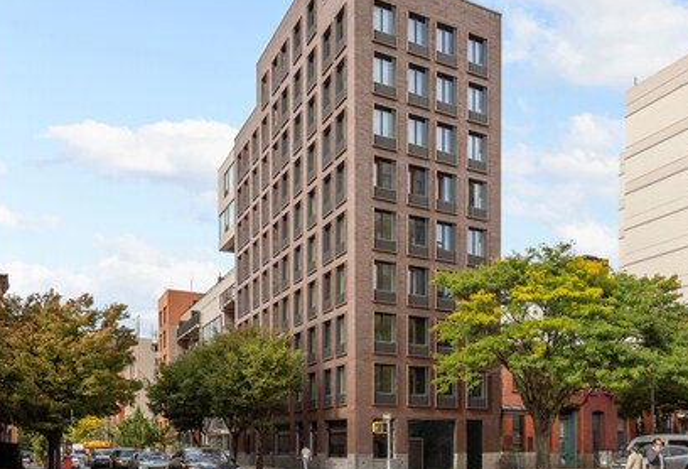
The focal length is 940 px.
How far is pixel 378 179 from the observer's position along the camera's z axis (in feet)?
194

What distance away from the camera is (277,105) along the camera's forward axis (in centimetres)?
7901

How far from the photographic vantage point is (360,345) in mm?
56502

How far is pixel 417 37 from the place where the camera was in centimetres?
6143

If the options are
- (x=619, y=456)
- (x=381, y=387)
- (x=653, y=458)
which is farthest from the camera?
(x=381, y=387)

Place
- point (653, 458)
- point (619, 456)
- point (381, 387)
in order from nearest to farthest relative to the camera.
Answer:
point (653, 458), point (619, 456), point (381, 387)

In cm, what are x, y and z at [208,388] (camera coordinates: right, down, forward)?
(-914, 1041, 6431)

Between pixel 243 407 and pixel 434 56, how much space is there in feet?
85.4

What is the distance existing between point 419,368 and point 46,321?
2274 cm

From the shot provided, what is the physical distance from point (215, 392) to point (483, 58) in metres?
28.8

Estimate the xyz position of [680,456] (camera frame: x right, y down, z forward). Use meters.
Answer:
(15.01, 9.89, 41.50)

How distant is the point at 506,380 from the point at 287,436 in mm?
17841

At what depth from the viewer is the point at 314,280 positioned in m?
66.2

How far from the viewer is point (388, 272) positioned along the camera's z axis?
58755 mm

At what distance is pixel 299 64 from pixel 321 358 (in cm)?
2284

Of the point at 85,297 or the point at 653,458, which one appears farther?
the point at 85,297

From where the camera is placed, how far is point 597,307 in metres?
46.1

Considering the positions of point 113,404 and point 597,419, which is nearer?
point 113,404

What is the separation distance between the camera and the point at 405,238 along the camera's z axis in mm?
59247

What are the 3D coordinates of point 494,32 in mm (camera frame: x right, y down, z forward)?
(10496, -14015, 64630)

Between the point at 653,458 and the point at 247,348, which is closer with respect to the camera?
the point at 653,458

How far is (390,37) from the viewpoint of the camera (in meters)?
60.0

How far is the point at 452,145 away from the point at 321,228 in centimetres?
1071
